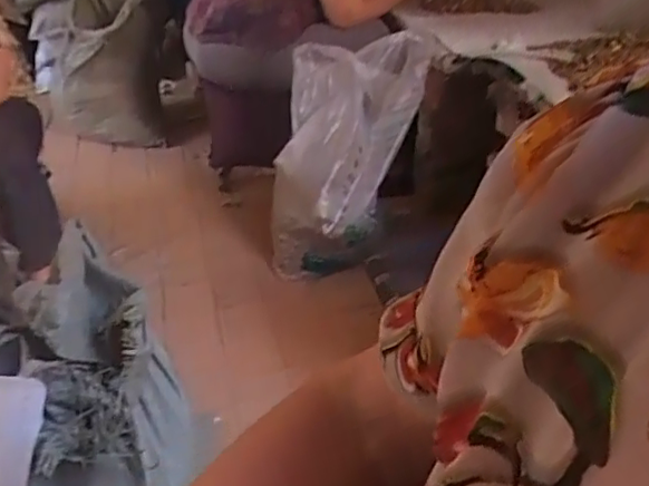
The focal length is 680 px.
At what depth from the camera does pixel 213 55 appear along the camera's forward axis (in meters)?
1.736

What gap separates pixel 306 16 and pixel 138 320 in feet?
4.303

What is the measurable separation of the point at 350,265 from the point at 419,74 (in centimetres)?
48.6

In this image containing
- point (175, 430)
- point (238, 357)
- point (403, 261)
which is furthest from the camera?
point (238, 357)

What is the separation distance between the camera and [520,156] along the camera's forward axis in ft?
0.957

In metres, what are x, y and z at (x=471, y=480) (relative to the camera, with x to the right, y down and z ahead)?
(0.056, 0.091, 0.262)

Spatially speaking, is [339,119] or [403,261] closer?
[403,261]

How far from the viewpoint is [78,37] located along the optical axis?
236.8 centimetres

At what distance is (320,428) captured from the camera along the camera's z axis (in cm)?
38.1

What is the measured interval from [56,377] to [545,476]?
61.1 cm

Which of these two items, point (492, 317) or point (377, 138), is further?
point (377, 138)

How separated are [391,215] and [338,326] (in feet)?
1.433

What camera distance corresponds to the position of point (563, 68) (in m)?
1.498

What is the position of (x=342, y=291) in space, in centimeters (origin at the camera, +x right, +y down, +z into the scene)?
(4.4, 11.6, 163.2)

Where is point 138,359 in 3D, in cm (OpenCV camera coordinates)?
(-21.9, 13.7, 80.5)

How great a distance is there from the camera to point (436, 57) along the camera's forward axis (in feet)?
5.342

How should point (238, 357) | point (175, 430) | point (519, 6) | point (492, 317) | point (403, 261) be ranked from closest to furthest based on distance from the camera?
point (492, 317), point (175, 430), point (403, 261), point (238, 357), point (519, 6)

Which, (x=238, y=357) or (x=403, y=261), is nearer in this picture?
(x=403, y=261)

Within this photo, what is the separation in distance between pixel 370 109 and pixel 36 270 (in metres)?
0.821

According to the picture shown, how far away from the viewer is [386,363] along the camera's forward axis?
0.349 metres

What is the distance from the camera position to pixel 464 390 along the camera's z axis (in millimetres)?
276

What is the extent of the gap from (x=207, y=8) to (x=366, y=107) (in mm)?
631

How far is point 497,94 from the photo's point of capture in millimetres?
1555
